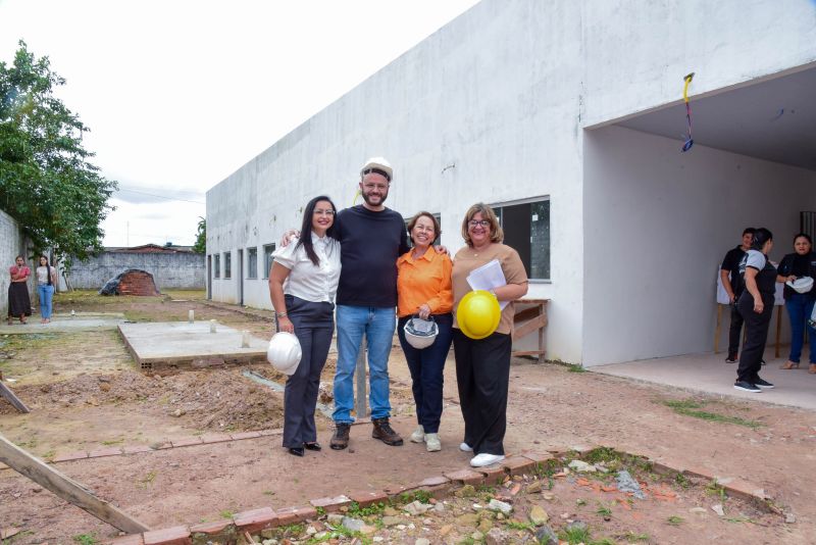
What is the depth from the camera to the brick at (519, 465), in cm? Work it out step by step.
Edge pixels: (504, 467), (535, 463)
Actual size across the line of sight ≈ 19.5 cm
Size in pixels = √((535 - 504)² + (467 - 463)²) = 31 px
Focal length ≈ 560 px
Depth = focal length · actual size / size in pixels = 560 · 19.5 / 31 = 352.3 cm
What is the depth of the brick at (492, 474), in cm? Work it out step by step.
Edge pixels: (476, 469), (507, 475)
Actual size across the line of sight ≈ 18.9 cm
Size in pixels = √((507 - 476)² + (475 - 469)²) = 32 px
Depth = focal length · actual size / size in pixels = 560 · 18.9 / 32 = 330.8 cm
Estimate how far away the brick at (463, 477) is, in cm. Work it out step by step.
Edge pixels: (444, 475), (483, 478)
Actual size across the line of sight ≈ 23.3 cm
Size in pixels = √((483 - 444)² + (478 - 475)²) = 39 px
Depth = focal length · actual size / size in pixels = 560 · 23.3 / 39 = 334.6 cm
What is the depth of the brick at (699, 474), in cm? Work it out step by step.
Edge pixels: (682, 471), (716, 478)
Actual size across the line of sight ≈ 21.0 cm
Size in pixels = √((716 - 682)² + (478 - 471)²) = 35 px
Depth = focal length · actual size / size in pixels = 560 · 21.0 / 35 = 336.0 cm
